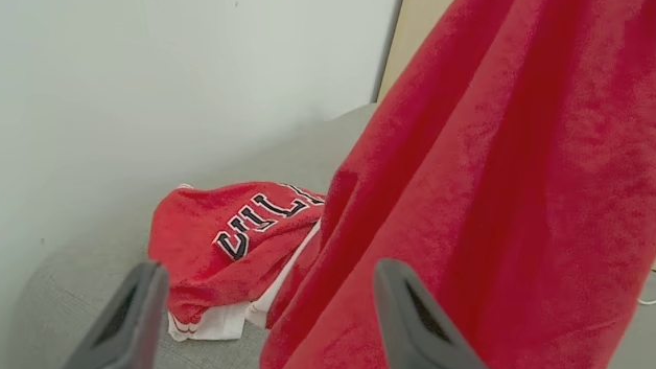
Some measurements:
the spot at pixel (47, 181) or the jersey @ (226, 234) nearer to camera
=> jersey @ (226, 234)
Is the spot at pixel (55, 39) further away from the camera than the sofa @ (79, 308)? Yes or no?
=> Yes
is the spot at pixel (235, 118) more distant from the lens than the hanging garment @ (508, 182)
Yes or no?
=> Yes
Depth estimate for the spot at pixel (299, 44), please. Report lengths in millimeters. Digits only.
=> 1174
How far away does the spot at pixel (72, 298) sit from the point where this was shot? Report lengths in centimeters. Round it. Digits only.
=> 46
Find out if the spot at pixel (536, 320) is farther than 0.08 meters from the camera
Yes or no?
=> Yes
